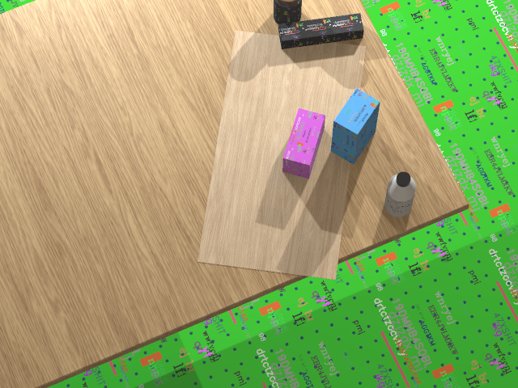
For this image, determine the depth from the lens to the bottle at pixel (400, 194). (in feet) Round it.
11
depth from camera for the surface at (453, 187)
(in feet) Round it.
12
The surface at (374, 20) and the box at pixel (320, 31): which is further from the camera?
surface at (374, 20)
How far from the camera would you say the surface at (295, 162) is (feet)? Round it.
12
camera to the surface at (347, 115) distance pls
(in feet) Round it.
11
